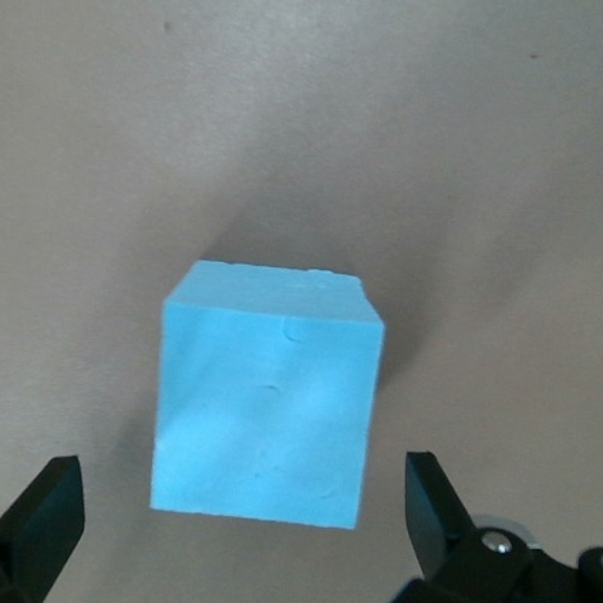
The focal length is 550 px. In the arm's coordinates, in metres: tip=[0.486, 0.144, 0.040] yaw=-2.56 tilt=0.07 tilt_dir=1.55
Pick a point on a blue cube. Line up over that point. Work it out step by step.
Blue cube: at (266, 397)
Where the gripper would land: (244, 464)
Gap right in the picture ≈ 0.008 m
Gap up in the picture ≈ 0.025 m
Picture right, in the arm's axes = (cos(yaw), sin(yaw)) = (cos(-2.56), sin(-2.56)) = (-0.836, -0.549)
Picture up, in the arm's axes = (-sin(yaw), cos(yaw)) = (0.549, -0.836)
Move = gap right × picture right + gap up × picture up = 0.008 × (-0.836, -0.549) + 0.025 × (0.549, -0.836) = (0.007, -0.025) m
New position = tip + move = (0.486, 0.144) + (0.007, -0.025) = (0.493, 0.119) m
Distance to move = √(0.007² + (-0.025)²) = 0.026 m
Already lined up (within 0.02 m)? 0.026 ≥ 0.02, so no
